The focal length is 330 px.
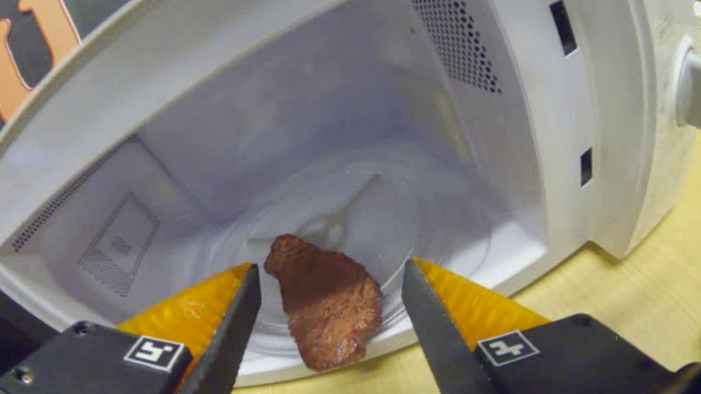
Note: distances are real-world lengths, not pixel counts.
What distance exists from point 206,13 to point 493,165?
0.568 feet

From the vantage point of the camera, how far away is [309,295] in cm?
21.5

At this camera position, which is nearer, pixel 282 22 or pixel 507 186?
pixel 282 22

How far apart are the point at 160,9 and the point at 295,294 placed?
0.211 meters

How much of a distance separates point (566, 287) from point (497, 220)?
3.14 inches

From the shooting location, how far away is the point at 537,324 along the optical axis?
0.087 meters

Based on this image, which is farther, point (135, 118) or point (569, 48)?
point (569, 48)

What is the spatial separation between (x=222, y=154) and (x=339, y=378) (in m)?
0.313

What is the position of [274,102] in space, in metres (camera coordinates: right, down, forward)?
(-0.088, -0.123, 0.349)

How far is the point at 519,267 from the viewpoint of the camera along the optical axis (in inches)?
6.70

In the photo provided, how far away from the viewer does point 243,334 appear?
116 millimetres

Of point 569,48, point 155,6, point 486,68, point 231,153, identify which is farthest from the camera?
point 231,153

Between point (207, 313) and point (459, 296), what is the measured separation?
0.093m

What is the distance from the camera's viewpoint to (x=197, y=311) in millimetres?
103

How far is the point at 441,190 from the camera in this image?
0.816 feet

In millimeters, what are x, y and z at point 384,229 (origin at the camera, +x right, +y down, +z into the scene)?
(26, 29, 248)

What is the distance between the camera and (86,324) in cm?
6.6

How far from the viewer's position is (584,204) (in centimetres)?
15.1

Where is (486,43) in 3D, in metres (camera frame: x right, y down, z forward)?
(0.056, -0.065, 0.105)

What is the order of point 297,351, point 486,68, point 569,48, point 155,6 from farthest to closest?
point 297,351
point 486,68
point 569,48
point 155,6

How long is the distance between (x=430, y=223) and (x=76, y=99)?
220 mm

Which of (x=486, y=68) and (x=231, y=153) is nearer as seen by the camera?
(x=486, y=68)

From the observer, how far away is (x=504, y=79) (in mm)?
112
